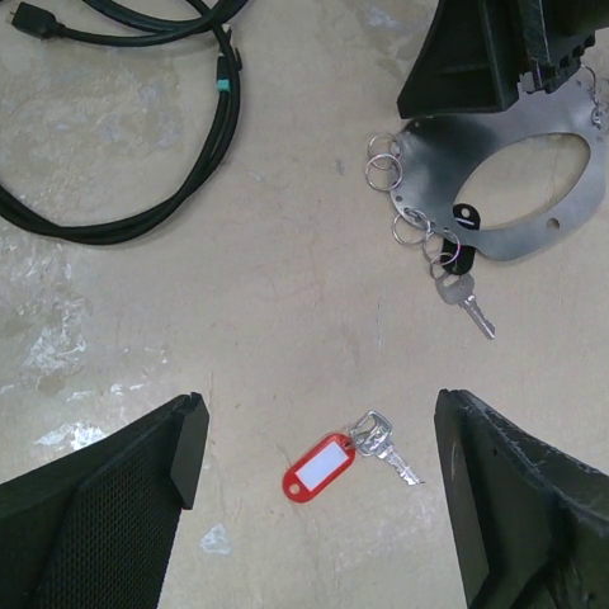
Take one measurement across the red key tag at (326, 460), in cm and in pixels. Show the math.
True span ≈ 4.9 cm
Endpoints: (287, 496), (350, 439)
Span in pixels = √((350 − 287)² + (496 − 439)²) = 85 px
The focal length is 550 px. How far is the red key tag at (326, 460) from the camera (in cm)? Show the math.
Depth = focal length × true span ÷ span in pixels = 550 × 4.9 ÷ 85 = 31.7 cm
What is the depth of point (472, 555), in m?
0.109
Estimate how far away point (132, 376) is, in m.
0.307
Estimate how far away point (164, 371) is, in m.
0.311
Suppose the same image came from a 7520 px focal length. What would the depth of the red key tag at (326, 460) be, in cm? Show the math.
Depth = focal length × true span ÷ span in pixels = 7520 × 4.9 ÷ 85 = 433.5 cm
